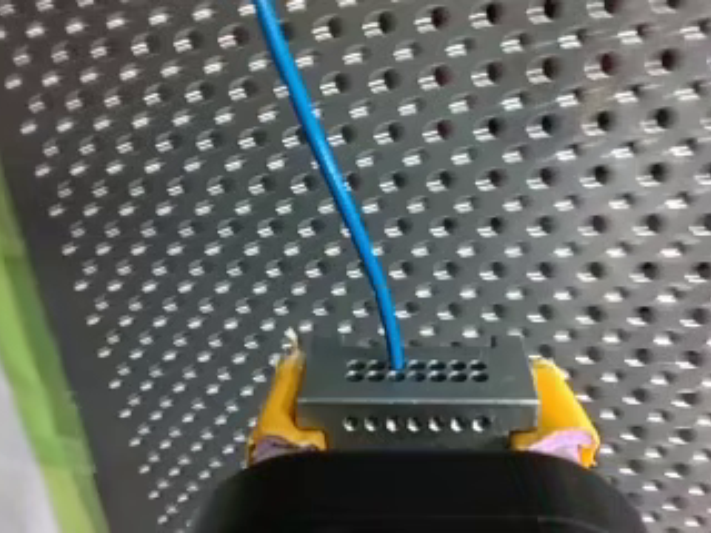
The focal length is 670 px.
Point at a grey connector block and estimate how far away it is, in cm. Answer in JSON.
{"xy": [458, 400], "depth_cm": 11.3}
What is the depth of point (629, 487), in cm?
31.8
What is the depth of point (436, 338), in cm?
30.6
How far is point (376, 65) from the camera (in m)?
0.256
